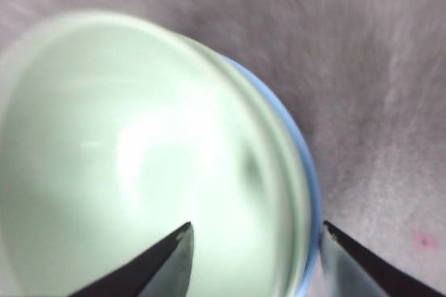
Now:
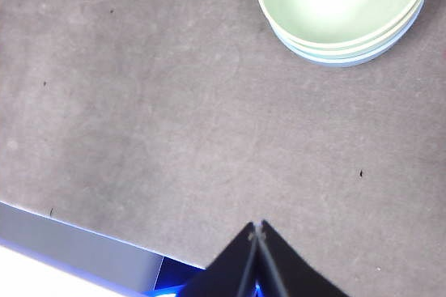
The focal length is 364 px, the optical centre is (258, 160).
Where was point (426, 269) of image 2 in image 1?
out of view
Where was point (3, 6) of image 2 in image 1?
out of view
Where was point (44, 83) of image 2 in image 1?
out of view
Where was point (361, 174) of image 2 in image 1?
out of view
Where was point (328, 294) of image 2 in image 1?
on the gripper
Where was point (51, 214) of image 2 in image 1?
out of view
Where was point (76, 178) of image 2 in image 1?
out of view
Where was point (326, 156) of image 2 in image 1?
out of view
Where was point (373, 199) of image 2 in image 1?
out of view
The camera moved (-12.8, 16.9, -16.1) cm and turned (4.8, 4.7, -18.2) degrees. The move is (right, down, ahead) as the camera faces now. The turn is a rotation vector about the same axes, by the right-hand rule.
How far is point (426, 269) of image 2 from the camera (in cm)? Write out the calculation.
Same point in image 1: out of view, so can't triangulate
Estimated depth ≈ 32.0 cm
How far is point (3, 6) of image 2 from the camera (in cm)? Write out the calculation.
Same point in image 1: out of view, so can't triangulate
Estimated depth ≈ 49.2 cm
